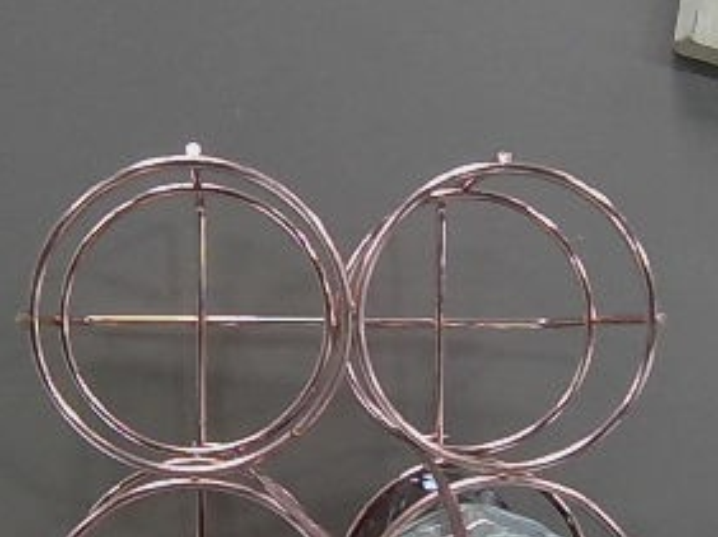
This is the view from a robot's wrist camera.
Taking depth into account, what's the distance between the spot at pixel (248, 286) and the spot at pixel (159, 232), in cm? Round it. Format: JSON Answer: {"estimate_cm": 4}
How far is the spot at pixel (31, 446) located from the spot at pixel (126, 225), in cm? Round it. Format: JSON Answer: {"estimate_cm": 9}
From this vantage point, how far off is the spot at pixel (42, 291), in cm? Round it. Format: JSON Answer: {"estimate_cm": 43}
